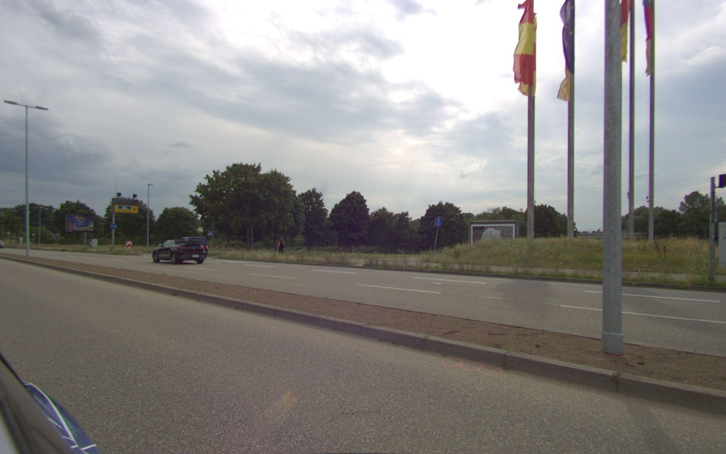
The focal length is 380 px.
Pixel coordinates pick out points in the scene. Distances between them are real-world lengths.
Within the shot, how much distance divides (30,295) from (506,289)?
13.8 meters

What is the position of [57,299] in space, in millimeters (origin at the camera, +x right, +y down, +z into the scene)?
(-7556, 1795, 9505)

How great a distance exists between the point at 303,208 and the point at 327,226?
36.1 ft

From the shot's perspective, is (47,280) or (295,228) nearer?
(47,280)

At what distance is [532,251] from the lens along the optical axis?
2444 centimetres

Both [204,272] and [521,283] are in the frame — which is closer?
[521,283]

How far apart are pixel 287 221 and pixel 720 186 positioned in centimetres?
4659

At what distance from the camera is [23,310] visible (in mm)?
8075

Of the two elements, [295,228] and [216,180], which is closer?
[216,180]

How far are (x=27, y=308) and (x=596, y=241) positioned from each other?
26635mm

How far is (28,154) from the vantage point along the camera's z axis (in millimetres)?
25949

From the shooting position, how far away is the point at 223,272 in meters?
18.1

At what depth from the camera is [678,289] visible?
40.3 ft

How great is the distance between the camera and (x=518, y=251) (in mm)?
24546

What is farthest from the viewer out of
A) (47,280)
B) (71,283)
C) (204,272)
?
(204,272)

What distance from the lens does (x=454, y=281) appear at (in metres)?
14.8

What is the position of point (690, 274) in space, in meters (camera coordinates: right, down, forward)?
(13.54, 1.93, 15.33)

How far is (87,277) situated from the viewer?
14.0 m

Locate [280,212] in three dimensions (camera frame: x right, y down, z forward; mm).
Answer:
(-11074, -1803, 54212)

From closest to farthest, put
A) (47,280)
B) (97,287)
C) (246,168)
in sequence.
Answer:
(97,287)
(47,280)
(246,168)

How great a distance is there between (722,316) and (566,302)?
2665 millimetres

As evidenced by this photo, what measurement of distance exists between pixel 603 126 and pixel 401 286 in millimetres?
8758

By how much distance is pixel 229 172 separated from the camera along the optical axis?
174 ft
